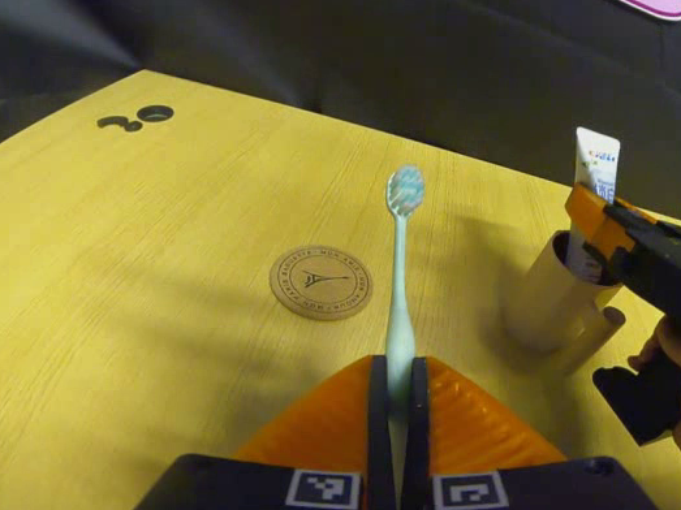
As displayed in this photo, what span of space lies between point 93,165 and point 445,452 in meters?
0.477

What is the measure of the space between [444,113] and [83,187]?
0.477 meters

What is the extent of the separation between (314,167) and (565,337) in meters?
0.354

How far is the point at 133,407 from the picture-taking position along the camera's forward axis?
24.4cm

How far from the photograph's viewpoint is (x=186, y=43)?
51.5cm

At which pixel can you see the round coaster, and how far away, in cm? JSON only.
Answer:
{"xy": [322, 282], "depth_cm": 36.4}

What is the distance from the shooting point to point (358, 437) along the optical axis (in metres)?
0.099

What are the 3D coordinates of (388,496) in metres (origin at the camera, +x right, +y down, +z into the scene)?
(0.007, 0.059, 0.075)

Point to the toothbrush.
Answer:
(401, 277)

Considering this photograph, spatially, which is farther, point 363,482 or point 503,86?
point 503,86

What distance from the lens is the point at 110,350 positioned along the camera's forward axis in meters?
0.271

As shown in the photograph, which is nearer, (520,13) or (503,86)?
(520,13)

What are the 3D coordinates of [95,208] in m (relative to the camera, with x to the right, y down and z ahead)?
(-0.250, -0.040, 0.370)

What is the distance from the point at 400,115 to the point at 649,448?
554 mm

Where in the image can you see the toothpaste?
[594,165]

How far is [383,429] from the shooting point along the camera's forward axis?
4.01 inches

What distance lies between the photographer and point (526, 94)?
0.479 m

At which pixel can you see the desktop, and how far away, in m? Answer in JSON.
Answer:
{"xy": [93, 264], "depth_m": 0.322}

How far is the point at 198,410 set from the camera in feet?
0.840

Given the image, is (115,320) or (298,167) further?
(298,167)

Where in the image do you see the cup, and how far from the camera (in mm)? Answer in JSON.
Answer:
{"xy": [541, 305], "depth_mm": 313}

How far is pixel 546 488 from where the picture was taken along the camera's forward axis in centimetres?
6.5
